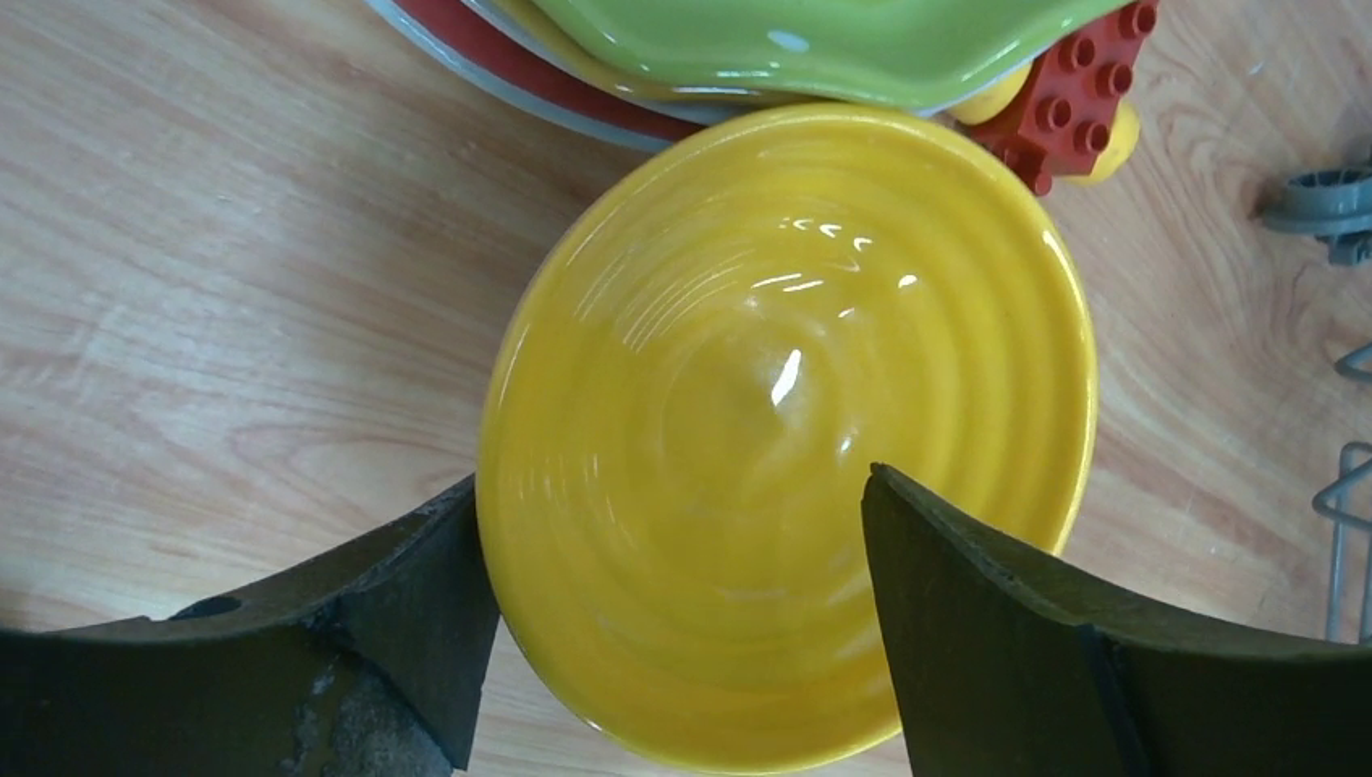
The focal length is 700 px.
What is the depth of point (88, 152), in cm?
13.4
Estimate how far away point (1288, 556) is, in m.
0.349
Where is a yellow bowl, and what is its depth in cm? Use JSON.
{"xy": [803, 314], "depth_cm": 14.7}
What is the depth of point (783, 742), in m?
0.139
